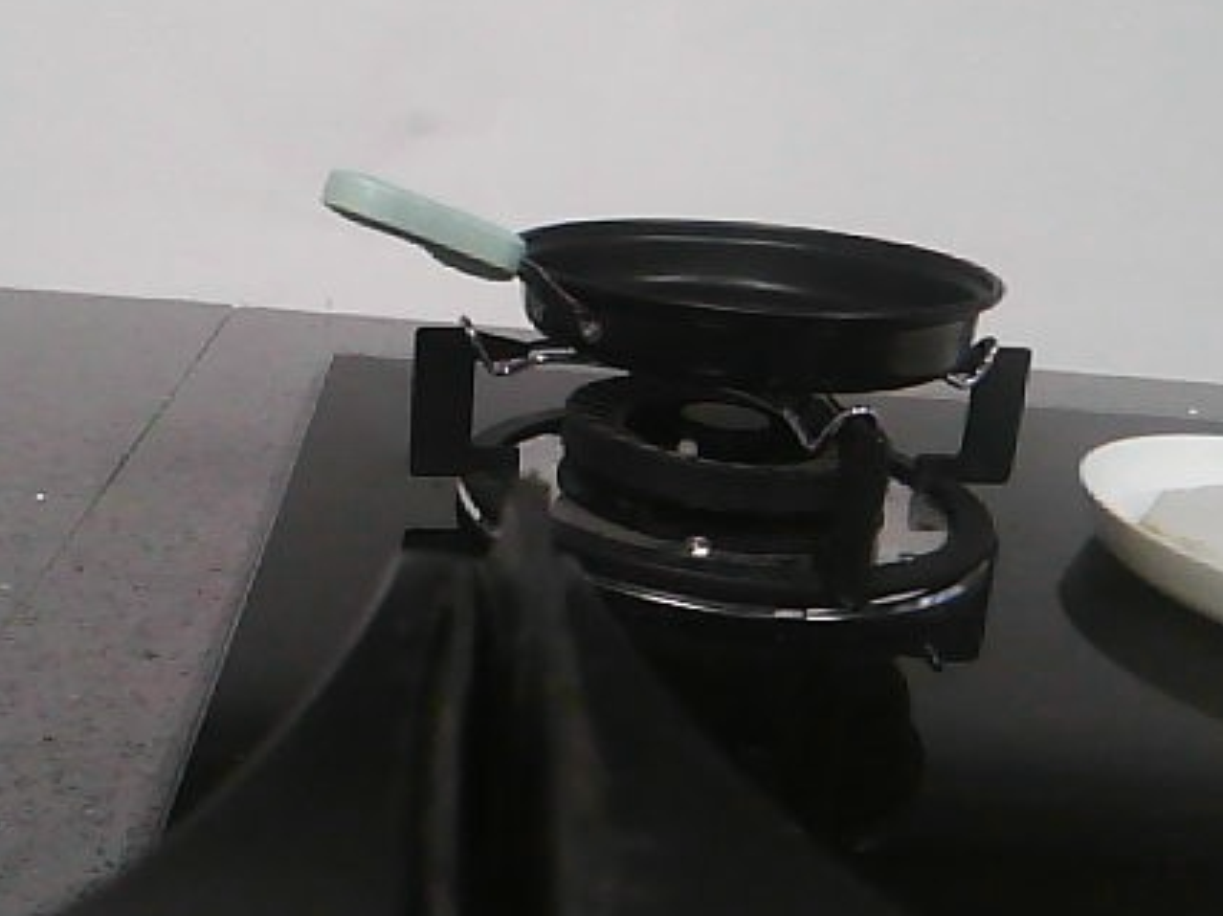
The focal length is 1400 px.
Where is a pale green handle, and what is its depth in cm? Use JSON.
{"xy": [475, 245], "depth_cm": 38.3}
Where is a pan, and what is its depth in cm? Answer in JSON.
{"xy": [805, 325], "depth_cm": 37.9}
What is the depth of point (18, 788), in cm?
30.5
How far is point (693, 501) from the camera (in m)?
0.430
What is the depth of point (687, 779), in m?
0.082
